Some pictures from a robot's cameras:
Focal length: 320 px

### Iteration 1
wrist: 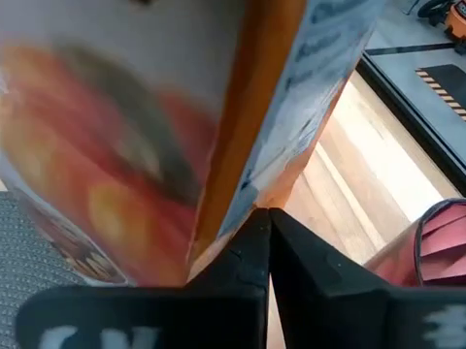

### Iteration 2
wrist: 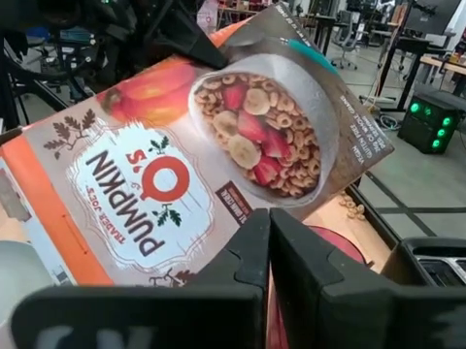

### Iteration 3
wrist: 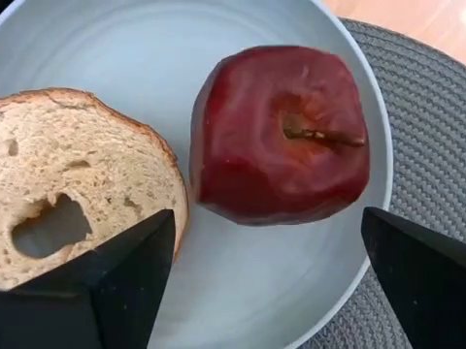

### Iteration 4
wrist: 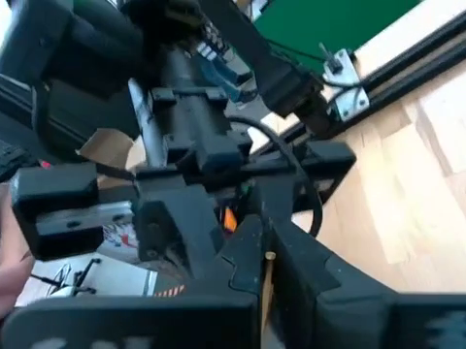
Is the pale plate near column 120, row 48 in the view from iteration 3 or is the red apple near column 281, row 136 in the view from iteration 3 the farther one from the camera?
pale plate
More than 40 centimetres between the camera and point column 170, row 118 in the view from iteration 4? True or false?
false
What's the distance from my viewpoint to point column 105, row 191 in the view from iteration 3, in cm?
13.2
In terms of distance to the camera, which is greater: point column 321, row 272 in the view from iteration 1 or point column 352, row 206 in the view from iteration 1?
point column 352, row 206 in the view from iteration 1
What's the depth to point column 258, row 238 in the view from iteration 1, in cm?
8.1
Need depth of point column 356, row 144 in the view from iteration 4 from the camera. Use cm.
50.6
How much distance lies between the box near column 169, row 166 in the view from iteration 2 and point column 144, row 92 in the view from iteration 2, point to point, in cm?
7.6
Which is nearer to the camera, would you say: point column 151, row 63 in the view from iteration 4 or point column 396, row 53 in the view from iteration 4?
point column 151, row 63 in the view from iteration 4
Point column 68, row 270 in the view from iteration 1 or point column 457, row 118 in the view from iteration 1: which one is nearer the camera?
point column 68, row 270 in the view from iteration 1
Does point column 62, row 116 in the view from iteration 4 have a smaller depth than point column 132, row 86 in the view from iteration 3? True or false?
false
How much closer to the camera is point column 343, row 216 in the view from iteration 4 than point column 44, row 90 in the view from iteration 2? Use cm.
14.8
